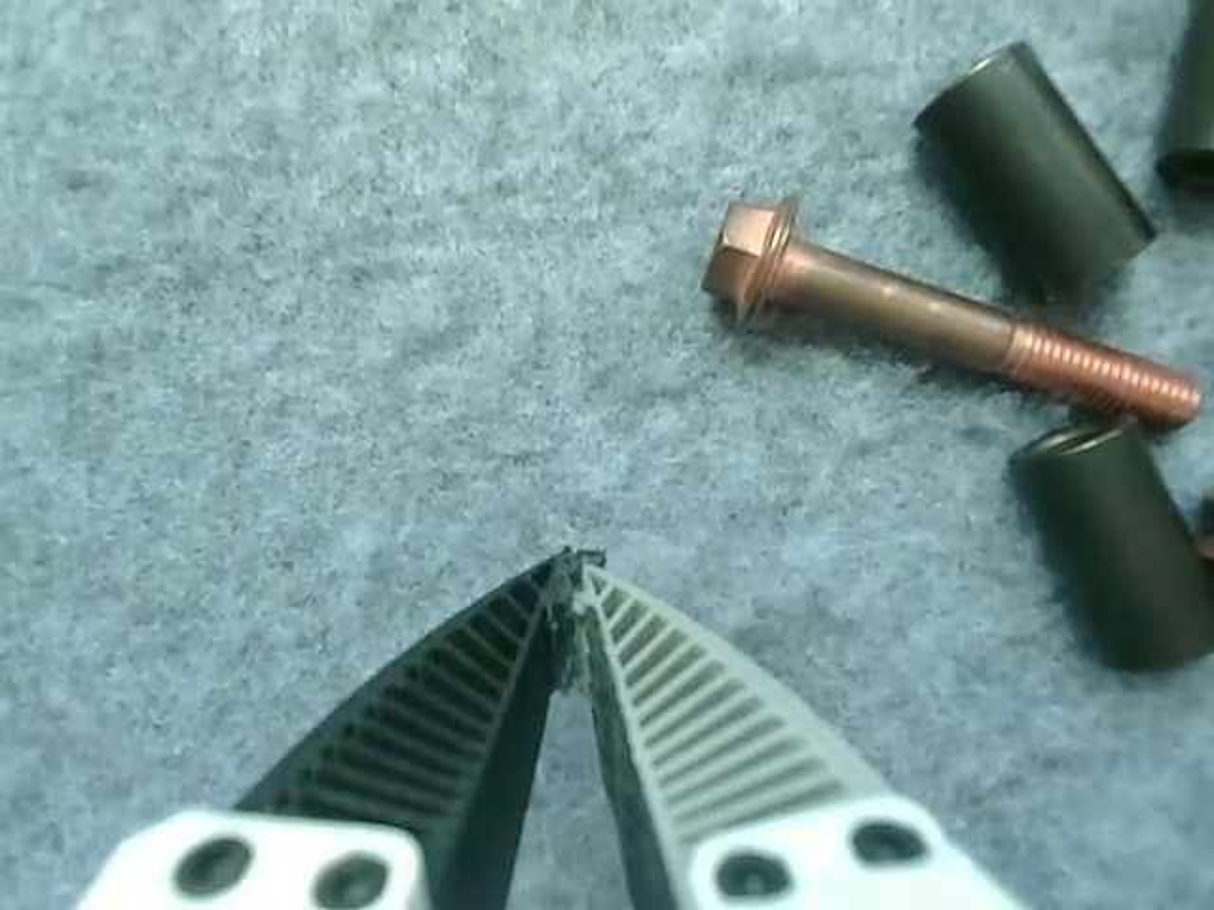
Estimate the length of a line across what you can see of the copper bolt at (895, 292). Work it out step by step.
Real size ~ 6.6 cm
Endpoints: (714, 246), (1135, 354)
Size in the image = sqrt((1135 - 714)**2 + (354 - 246)**2) = 435 px
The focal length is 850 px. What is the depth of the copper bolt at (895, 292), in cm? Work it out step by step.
Depth = focal length * real size / size in the image = 850 * 6.6 / 435 = 12.9 cm
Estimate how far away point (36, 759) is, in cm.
15.7
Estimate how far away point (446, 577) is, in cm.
14.7
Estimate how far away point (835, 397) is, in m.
0.14
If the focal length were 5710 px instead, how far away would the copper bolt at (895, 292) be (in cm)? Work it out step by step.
Depth = focal length * real size / size in the image = 5710 * 6.6 / 435 = 86.6 cm
